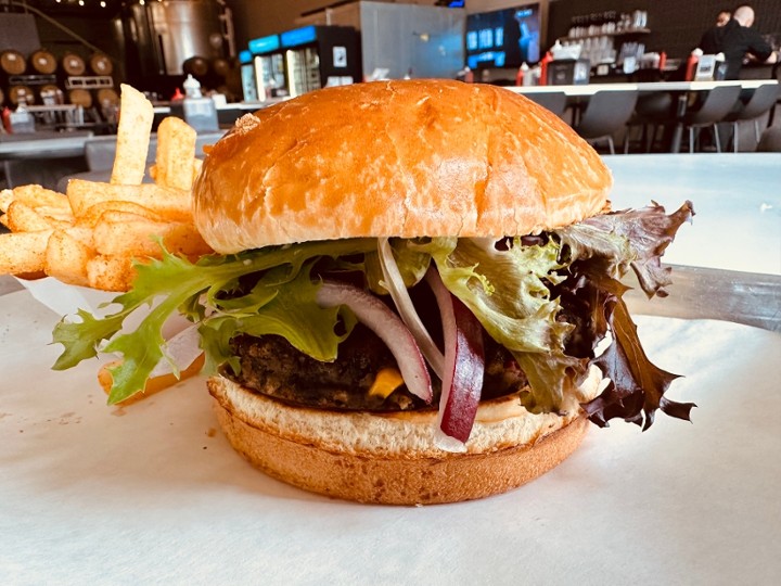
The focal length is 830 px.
Depth comparison of the french fry at pixel (133, 194) and the toasted top bun at pixel (396, 168): the farther is the french fry.
The actual length of the toasted top bun at pixel (396, 168) is close to 10.5 cm.
Measured across, the sliced red onion at pixel (457, 368) comes to 0.9 cm.
Edge to edge, the burger spans 11.4 cm.
For the bottom bun at pixel (396, 448) versus the burger, the larger object is the burger.
